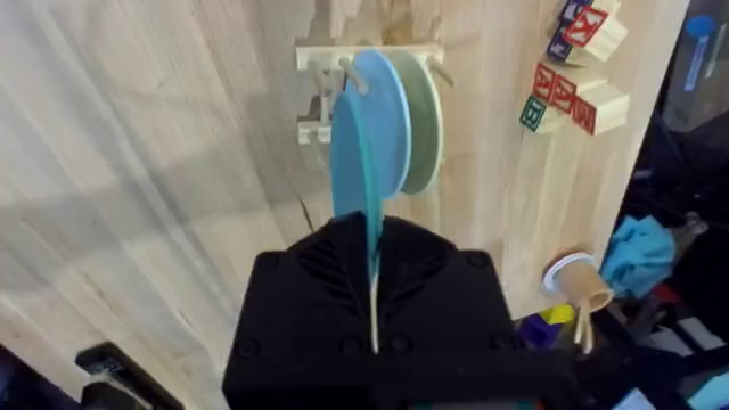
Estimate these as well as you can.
Farther one, point (190, 65) or point (205, 387)? Use a full sentence. Out of point (190, 65) and point (205, 387), the one further from the camera is point (205, 387).
Which is at less depth: point (643, 37) or point (203, 343)? Use a full sentence. Of point (643, 37) and point (203, 343), the one in front from the camera's view is point (643, 37).
Compute the depth of point (304, 38) in camera coordinates. Use a full sentence. Judging by eye, point (304, 38) is 33.5 cm from the camera.
Estimate how far from the lens point (607, 215) is. Use a full sentence. The z-distance from the camera to point (607, 215) is 58.5 cm.
What is the true 3D distance from point (304, 38) to point (190, 65)? Use a full sentence. From point (304, 38) to point (190, 65) it is 9.1 cm.
Checking: how far is point (58, 39) from my camera right now? Use a full sentence. The range from the camera to point (58, 39) is 29.2 cm.
Between point (643, 37) and point (58, 39), what's the distance? Use a full sentence. The Euclidean distance from point (643, 37) to point (58, 39) measures 51.1 cm.
